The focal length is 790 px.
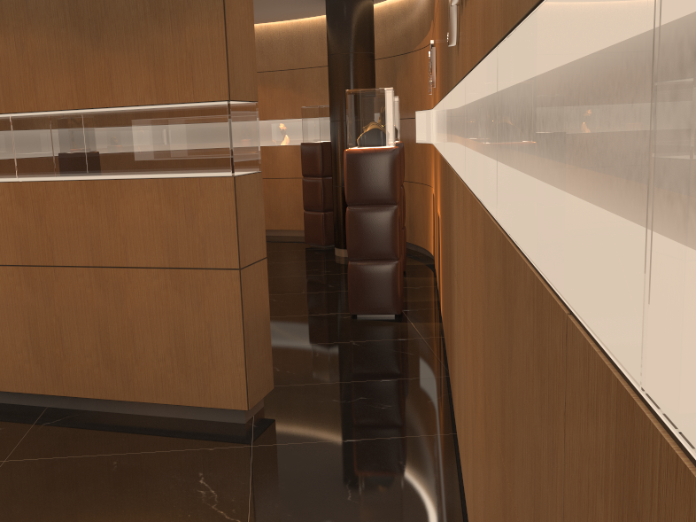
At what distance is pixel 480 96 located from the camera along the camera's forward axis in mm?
2322

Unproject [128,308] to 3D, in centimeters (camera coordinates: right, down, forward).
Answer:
(-130, 28, 459)

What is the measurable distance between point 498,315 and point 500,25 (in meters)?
0.64

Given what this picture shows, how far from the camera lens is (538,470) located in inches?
48.6

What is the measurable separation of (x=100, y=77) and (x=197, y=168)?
0.77 metres

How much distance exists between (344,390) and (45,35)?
111 inches

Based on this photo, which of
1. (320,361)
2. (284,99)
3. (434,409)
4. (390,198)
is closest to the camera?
(434,409)

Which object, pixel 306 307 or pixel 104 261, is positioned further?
pixel 306 307

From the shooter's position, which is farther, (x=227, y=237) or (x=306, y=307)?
(x=306, y=307)

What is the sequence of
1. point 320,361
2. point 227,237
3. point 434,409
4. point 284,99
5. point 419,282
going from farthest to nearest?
point 284,99, point 419,282, point 320,361, point 434,409, point 227,237

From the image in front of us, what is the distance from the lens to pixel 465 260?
10.2 feet

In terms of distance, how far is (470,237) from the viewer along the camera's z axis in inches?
109

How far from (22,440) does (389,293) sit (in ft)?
11.4

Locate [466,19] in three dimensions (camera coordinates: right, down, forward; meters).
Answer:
(0.42, -0.86, 2.83)

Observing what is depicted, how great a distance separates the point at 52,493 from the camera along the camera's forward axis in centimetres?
372

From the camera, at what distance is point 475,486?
8.83 ft

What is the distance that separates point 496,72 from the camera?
6.08 ft

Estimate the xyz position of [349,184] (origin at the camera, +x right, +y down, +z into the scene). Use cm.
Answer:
(1, -66, 683)

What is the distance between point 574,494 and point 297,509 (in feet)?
9.02

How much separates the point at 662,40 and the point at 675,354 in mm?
235

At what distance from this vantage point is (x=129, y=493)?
3.71 meters

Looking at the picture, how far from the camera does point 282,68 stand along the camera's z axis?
1222 cm

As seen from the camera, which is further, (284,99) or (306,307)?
(284,99)
